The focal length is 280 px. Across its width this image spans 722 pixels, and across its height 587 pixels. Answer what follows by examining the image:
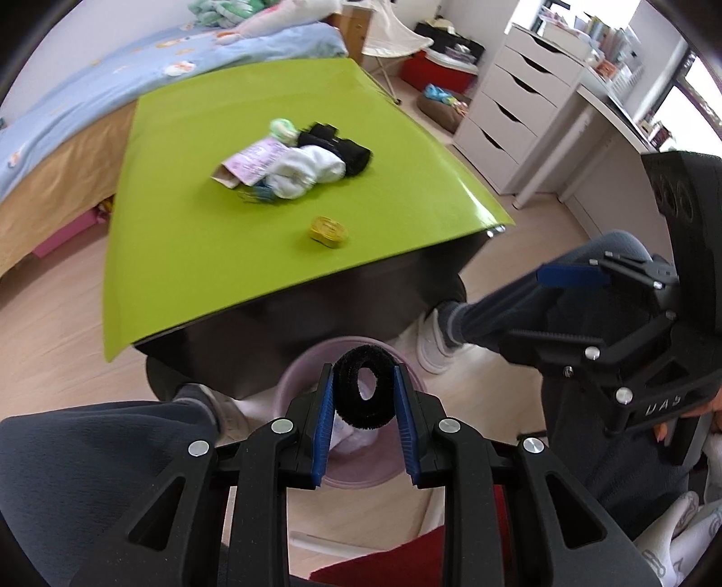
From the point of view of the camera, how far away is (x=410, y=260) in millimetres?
265

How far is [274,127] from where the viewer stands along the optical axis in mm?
237

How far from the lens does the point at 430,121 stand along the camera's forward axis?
1.148 meters

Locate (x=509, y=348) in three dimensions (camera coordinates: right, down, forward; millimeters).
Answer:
(71, 21, 122)

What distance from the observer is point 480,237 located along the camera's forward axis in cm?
29.9

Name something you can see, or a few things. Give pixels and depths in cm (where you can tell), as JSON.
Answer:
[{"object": "mauve trash bin", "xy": [289, 384], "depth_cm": 35.1}, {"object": "fabric ring", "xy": [363, 389]}]

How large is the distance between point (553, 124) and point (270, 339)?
105.3 centimetres

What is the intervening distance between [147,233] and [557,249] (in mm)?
1274

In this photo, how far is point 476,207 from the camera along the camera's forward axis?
299 mm

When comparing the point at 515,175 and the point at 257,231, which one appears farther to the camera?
the point at 515,175

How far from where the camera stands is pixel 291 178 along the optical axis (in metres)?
0.220

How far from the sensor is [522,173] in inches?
34.21

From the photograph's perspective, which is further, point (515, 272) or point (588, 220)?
point (588, 220)

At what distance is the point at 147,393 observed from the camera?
45.0 centimetres

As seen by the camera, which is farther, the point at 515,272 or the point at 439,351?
the point at 515,272

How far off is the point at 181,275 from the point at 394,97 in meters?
1.480

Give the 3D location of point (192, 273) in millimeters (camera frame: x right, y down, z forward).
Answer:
(-140, -26, 192)

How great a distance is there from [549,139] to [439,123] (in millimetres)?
617
